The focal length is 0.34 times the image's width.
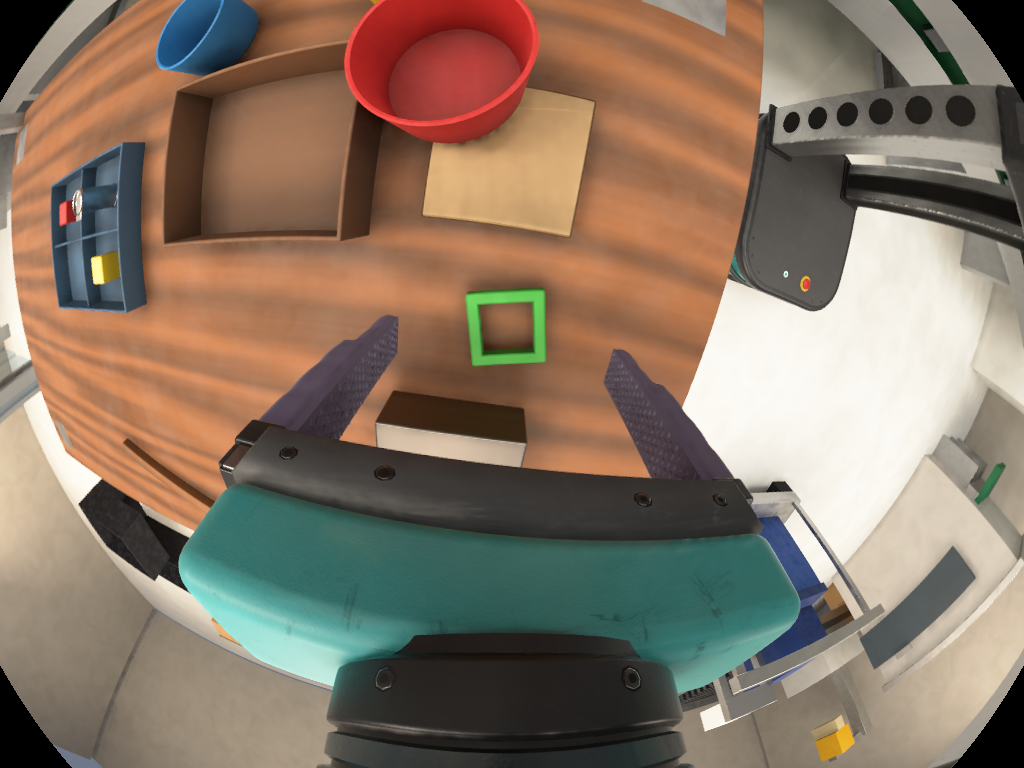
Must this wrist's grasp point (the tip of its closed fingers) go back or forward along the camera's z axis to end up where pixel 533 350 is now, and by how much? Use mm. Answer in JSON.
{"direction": "forward", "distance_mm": 27}

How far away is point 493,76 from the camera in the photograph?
5.62 inches

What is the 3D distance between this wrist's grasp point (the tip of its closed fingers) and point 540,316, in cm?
3.4

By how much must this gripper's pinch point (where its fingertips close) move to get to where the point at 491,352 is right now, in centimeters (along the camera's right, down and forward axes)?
(-1.0, -0.1, 2.8)

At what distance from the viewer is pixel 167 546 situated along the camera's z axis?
5.299 feet

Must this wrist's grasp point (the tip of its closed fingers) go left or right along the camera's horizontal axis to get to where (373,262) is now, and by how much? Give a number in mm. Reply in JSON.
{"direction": "left", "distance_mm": 87}

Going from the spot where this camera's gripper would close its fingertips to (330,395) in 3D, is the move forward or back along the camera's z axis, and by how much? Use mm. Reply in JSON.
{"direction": "back", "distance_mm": 93}

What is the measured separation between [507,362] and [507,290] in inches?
1.90

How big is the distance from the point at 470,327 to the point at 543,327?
0.154 ft

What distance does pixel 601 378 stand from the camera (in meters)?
0.252

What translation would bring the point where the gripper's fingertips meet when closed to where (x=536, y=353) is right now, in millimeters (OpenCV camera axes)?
(20, 0, 24)

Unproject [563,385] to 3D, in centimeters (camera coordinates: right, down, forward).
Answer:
(3.7, 0.1, 25.4)

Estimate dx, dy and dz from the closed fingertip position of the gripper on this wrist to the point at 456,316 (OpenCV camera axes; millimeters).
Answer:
(-33, -25, 22)

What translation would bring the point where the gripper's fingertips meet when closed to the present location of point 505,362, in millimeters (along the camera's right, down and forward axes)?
(0, 6, 27)

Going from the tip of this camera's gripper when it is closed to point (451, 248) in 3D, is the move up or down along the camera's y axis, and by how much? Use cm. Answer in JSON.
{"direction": "up", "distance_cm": 6.5}

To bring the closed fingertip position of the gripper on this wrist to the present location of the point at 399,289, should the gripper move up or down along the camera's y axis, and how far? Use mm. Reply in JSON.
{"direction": "up", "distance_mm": 42}

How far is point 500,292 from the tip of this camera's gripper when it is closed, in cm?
3.7

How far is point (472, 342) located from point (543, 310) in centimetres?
5.0

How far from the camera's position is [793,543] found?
3.957 feet

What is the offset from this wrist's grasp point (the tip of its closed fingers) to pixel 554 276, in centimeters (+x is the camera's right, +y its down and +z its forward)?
(3.2, -4.9, 1.1)
